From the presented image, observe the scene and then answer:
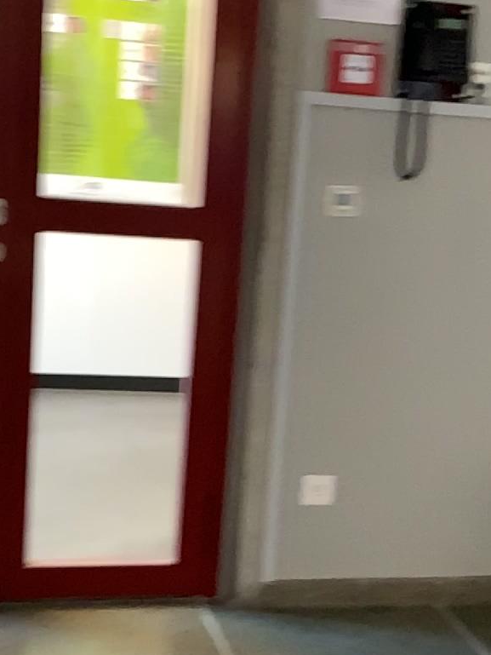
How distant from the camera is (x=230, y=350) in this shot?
369 centimetres

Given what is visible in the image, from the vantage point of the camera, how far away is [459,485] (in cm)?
391

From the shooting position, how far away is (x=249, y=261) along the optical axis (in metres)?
3.66

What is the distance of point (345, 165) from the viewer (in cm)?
367

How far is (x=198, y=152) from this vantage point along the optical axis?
360 cm

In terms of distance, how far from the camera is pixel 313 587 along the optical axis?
3843 millimetres

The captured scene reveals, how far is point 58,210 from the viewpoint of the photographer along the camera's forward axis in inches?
141

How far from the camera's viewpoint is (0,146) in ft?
11.5

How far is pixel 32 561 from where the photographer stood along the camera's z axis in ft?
12.2
